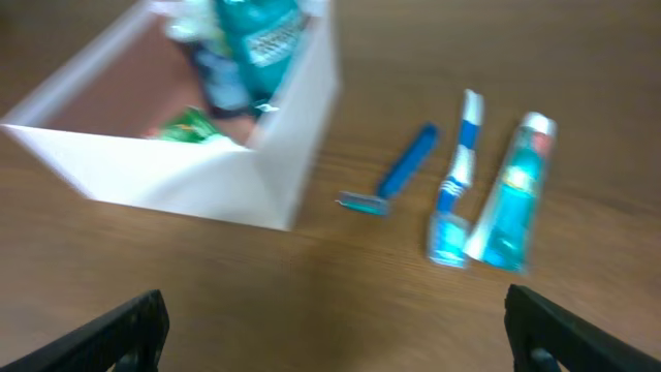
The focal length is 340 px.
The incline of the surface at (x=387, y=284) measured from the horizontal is 0°.
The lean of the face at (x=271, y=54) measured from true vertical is 5°.
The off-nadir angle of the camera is 38°.
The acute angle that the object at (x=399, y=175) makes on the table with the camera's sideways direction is 40°.
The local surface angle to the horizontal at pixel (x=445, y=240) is 8°.
